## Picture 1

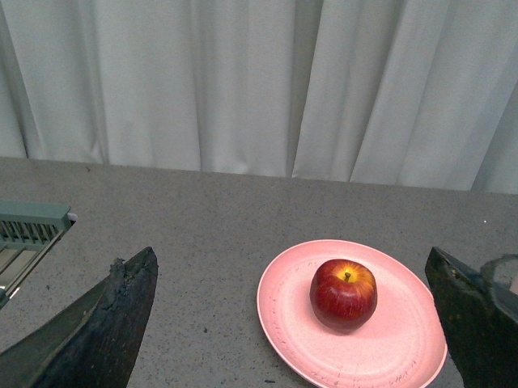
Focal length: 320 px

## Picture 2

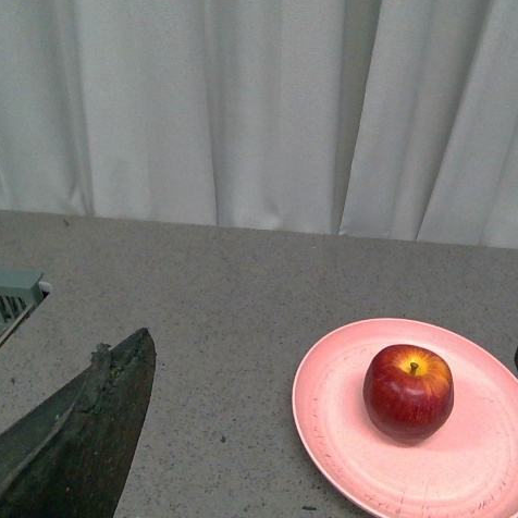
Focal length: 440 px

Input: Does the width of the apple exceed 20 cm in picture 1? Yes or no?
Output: no
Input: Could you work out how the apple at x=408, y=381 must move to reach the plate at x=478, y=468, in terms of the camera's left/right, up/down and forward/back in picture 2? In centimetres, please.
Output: right: 6.5, down: 7.9 and forward: 1.2
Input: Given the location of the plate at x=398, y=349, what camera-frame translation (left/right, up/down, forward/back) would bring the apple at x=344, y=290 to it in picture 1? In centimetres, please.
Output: right: 6.8, down: 7.4 and forward: 1.6
